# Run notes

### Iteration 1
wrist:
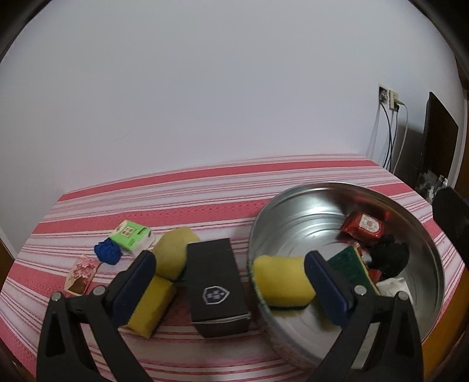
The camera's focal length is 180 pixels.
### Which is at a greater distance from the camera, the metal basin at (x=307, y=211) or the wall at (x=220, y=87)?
the wall

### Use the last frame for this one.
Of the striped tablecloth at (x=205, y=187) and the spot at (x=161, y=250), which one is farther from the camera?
the striped tablecloth at (x=205, y=187)


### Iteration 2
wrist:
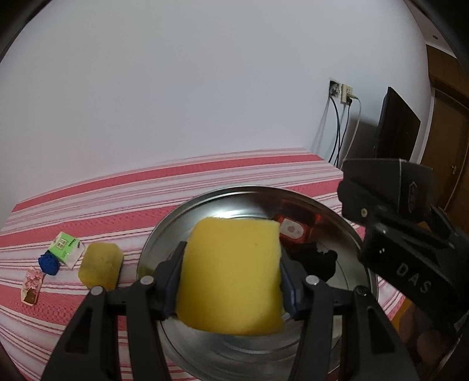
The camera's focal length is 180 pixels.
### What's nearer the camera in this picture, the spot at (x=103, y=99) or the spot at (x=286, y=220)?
the spot at (x=286, y=220)

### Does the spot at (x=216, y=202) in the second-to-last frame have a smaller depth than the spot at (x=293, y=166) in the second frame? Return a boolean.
true

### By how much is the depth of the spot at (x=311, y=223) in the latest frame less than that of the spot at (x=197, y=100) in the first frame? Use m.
0.118m

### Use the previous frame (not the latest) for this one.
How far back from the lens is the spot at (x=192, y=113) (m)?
approx. 0.390m

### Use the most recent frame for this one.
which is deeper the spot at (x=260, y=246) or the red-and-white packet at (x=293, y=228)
the red-and-white packet at (x=293, y=228)

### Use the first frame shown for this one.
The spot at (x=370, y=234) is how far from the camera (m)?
approx. 0.195m

